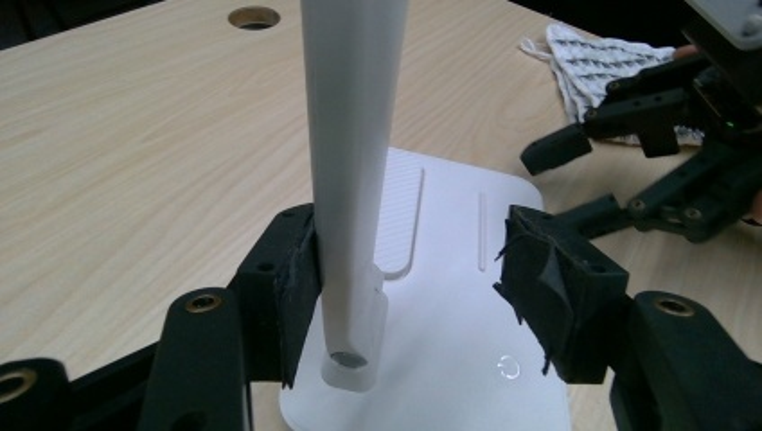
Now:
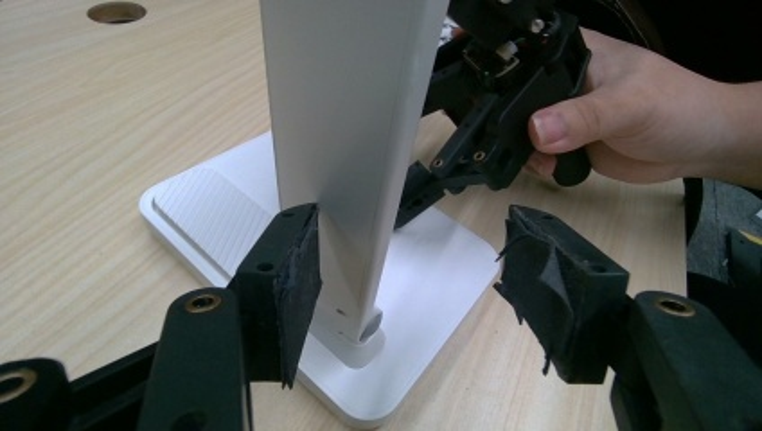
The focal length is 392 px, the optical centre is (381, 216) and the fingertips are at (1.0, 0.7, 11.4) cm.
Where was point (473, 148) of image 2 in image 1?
[682, 200]
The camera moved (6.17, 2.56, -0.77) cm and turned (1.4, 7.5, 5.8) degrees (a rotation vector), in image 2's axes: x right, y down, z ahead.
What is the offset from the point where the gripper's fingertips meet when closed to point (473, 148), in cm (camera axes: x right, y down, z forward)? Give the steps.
Same point in image 1: (682, 200)
Lens distortion: small
Without the rotation = (682, 200) rotated by (-1.4, -7.5, -5.8) degrees = (605, 185)
Parallax in x = 605 - 473 = 132 px
Pixels from centre = 605 - 381 = 224 px
Depth = (focal length * move right - pixels from centre * move ahead) / parallax = (392 * 6.17 - 224 * (-0.77)) / 132 = (2418.64 - (-172.48)) / 132 = 2591.12 / 132 = 19.6 cm
Right of the camera = (x - centre x) * depth / focal length = (473 - 381) * 19.6 / 392 = 4.6 cm
Down from the camera = (y - centre y) * depth / focal length = (148 - 216) * 19.6 / 392 = -3.4 cm
From the fingertips = (right, down, depth) - fingertips = (4.6, -3.4, 19.6) - (1.0, 0.7, 11.4) = (3.6, -4.1, 8.2) cm
Between the fingers? no
